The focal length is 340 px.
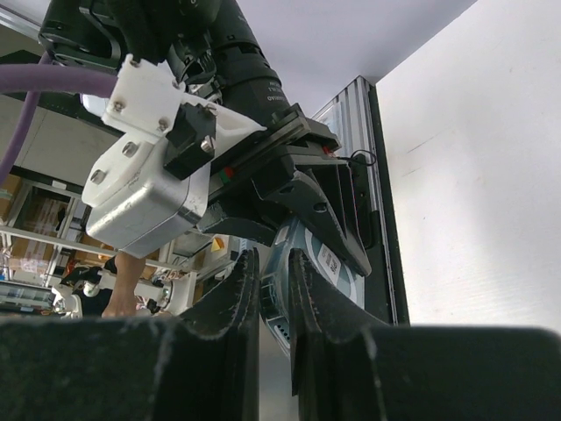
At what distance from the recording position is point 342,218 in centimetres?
22.1

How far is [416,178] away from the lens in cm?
54.0

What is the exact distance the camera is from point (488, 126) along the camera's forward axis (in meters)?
0.464

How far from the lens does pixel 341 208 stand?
0.222 meters

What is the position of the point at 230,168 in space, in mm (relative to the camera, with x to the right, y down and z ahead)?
(-25, -22, 167)

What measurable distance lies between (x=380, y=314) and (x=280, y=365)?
263mm

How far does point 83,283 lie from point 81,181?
1620 millimetres

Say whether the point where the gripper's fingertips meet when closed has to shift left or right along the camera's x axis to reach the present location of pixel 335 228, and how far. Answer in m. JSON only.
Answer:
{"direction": "right", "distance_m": 0.033}

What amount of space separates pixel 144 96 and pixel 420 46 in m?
0.672

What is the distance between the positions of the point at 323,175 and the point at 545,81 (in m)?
0.387

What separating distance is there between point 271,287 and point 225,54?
0.132m

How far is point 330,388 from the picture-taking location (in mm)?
59

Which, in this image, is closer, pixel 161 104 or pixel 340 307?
pixel 340 307

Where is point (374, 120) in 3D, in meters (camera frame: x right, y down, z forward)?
(0.185, -0.184, 0.676)

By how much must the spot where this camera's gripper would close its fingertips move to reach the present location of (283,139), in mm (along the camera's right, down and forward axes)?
(2, -51, 9)

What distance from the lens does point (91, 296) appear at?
992 millimetres

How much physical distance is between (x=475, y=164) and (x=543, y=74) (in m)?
0.132

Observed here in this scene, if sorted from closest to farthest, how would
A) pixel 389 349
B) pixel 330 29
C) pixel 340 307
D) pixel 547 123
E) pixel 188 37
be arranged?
pixel 389 349, pixel 340 307, pixel 188 37, pixel 547 123, pixel 330 29

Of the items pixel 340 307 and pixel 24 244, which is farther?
pixel 24 244

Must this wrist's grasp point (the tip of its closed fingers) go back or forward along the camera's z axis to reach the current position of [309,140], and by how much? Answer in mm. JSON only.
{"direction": "forward", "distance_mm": 57}

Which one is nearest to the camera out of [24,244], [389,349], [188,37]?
[389,349]

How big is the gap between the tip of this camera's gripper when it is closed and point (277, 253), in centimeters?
1.9

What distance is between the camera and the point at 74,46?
199mm

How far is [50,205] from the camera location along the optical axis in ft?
7.687

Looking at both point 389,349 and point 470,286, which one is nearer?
point 389,349

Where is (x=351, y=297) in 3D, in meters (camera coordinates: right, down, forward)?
(0.044, 0.053, 0.214)

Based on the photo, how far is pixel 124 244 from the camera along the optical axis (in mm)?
129
